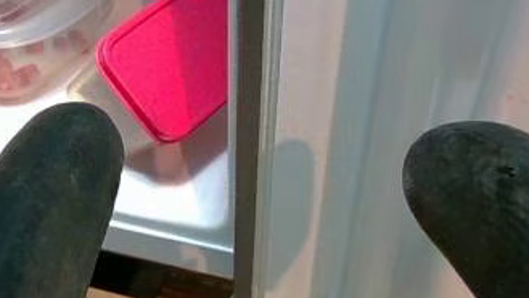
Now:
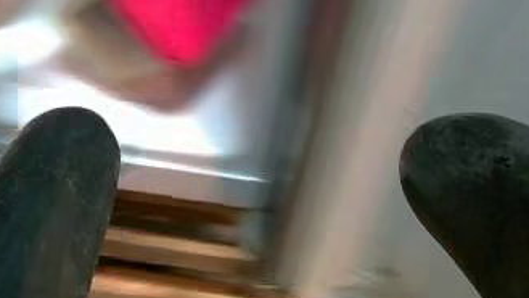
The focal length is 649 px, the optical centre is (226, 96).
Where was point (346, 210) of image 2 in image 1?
[282, 284]
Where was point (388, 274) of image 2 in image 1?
out of view
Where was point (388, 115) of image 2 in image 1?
[295, 188]
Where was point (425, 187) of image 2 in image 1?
on the gripper
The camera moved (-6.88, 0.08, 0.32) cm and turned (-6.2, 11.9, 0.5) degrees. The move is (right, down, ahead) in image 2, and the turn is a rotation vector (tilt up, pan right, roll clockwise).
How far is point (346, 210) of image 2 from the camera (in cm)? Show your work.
Match in image 1: (282, 284)
Lens distortion: small
Corrected for the turn = (282, 284) rotated by (6.2, -11.9, -0.5) degrees = (148, 210)
Shift in x = 148 - 346 = -198 px
Pixels from centre = 148 - 226 = -78 px
Depth = (focal length · move right - pixels from centre · move ahead) / shift = (649 · (-6.88) - (-78) · 0.32) / (-198) = (-4465.12 - (-24.96)) / (-198) = -4440.16 / (-198) = 22.4 cm
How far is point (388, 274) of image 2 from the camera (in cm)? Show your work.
Match in image 1: out of view, so can't triangulate
Depth ≈ 24.6 cm
